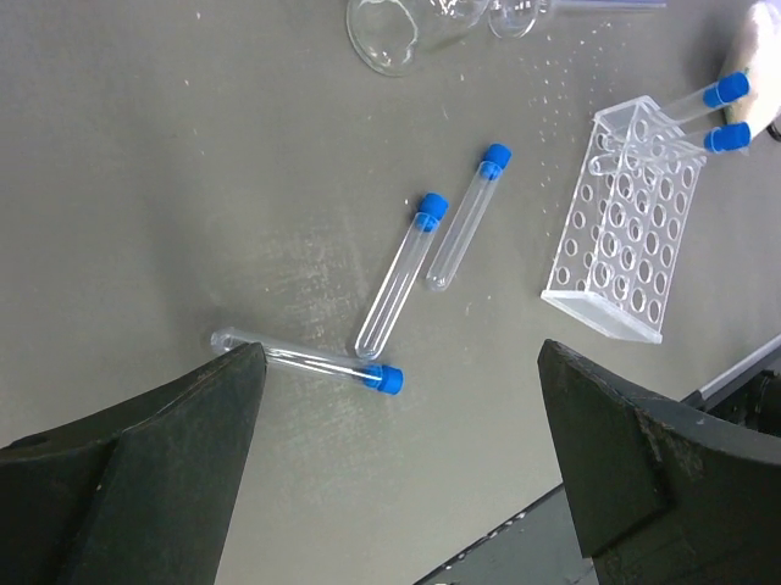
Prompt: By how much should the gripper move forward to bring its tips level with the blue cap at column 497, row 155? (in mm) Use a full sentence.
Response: The forward distance from the fingertips along the gripper's pointing direction to the blue cap at column 497, row 155 is 139 millimeters.

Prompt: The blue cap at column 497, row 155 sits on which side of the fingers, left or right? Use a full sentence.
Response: The blue cap at column 497, row 155 lies to the gripper's right.

